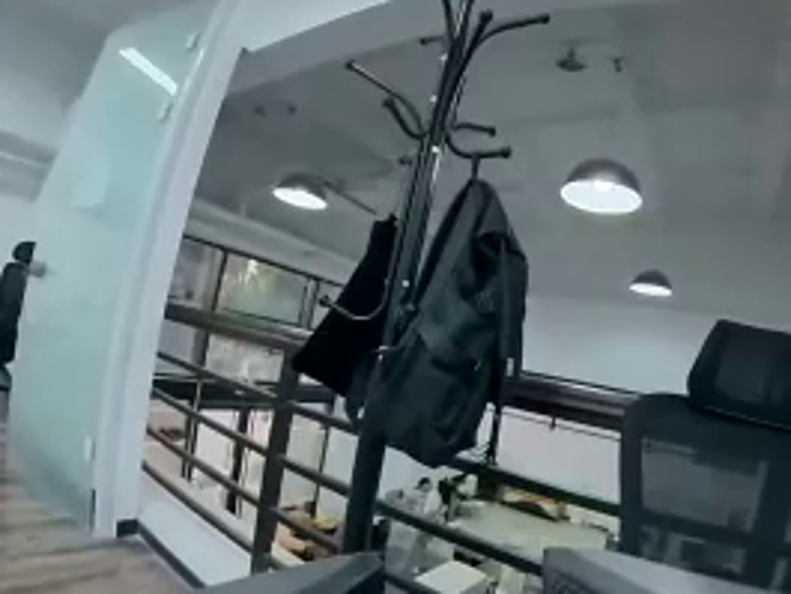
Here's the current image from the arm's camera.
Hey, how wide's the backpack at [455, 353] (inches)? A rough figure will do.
6 inches.
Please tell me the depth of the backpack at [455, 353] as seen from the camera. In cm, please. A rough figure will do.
57 centimetres.
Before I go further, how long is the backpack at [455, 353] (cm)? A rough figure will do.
36 centimetres.
